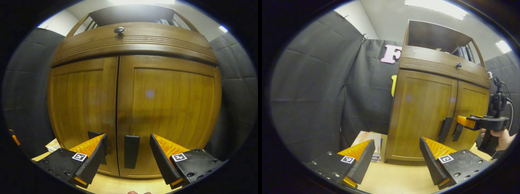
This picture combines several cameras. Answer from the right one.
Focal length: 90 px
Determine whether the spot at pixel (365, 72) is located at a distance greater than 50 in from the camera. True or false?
False.
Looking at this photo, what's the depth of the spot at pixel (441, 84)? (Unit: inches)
Approximately 5.4 in.
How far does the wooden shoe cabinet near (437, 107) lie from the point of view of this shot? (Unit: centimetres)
Approximately 13.8 cm.
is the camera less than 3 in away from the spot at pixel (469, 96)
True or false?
False.
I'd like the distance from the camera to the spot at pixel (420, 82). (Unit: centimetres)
Approximately 14.3 cm.
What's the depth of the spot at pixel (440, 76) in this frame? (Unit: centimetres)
Approximately 13.9 cm.
